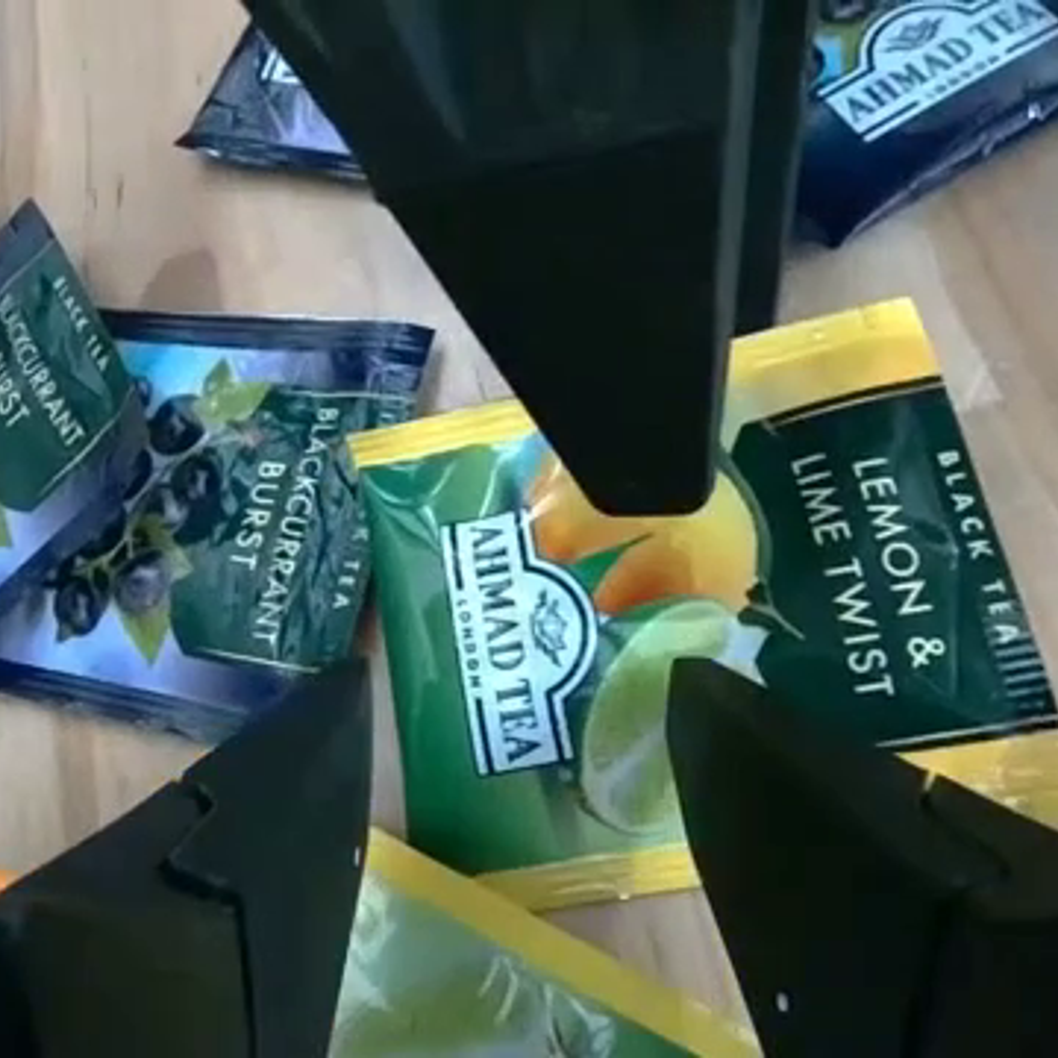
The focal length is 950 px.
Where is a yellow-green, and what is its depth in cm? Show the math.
Position in the image: (830, 583)
Edges: (388, 654), (1004, 562)
Apparent size = √((1004 − 388)² + (654 − 562)²) = 623 px
Actual size ≈ 7.6 cm
Depth = focal length × actual size / apparent size = 950 × 7.6 / 623 = 11.6 cm
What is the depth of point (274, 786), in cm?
7.2
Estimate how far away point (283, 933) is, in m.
0.07
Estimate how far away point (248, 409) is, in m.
0.14
